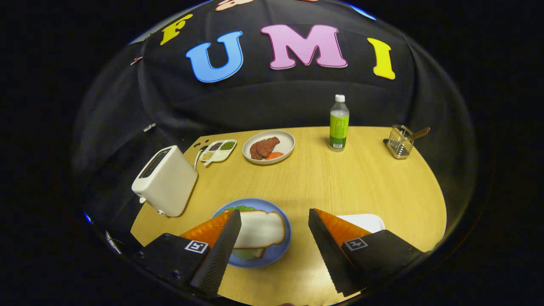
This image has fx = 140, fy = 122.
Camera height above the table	312mm.
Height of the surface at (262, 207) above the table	17mm.
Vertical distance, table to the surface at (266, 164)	0mm.
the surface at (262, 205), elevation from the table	21mm.
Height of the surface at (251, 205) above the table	19mm.
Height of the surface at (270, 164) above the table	0mm.
